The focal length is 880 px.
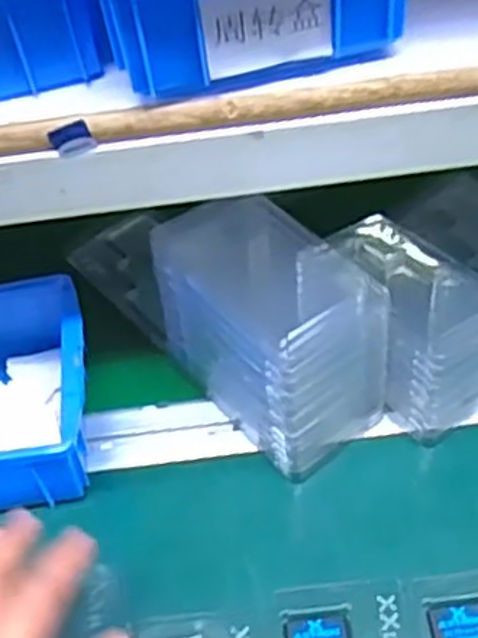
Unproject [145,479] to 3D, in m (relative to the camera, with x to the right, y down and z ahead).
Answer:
(-0.057, 0.099, 0.540)

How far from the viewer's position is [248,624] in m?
0.46

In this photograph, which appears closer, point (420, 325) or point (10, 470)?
point (10, 470)

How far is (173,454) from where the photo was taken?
550 mm

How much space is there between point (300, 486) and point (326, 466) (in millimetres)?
21

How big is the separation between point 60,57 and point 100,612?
0.921ft

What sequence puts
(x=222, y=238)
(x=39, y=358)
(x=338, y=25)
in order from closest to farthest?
(x=338, y=25) < (x=222, y=238) < (x=39, y=358)

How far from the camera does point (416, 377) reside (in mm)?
490

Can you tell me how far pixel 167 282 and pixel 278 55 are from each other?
0.625 feet

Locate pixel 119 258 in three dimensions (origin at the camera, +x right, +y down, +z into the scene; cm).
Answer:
(-8.5, -4.2, 63.2)

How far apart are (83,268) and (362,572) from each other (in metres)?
0.30

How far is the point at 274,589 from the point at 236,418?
113mm

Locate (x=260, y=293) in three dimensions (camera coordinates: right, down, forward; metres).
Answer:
(0.012, -0.015, 0.518)

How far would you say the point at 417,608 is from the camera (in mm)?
460

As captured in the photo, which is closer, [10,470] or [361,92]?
[361,92]

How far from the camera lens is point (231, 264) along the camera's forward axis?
51.8cm

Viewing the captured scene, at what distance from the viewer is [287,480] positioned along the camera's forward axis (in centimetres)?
52.6

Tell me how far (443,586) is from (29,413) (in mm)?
262

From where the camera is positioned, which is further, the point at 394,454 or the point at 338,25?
the point at 394,454

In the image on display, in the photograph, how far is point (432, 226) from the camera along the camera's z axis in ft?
2.01

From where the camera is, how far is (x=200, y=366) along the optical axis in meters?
0.55

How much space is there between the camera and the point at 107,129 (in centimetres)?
39.0

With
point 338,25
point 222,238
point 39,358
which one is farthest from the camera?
point 39,358
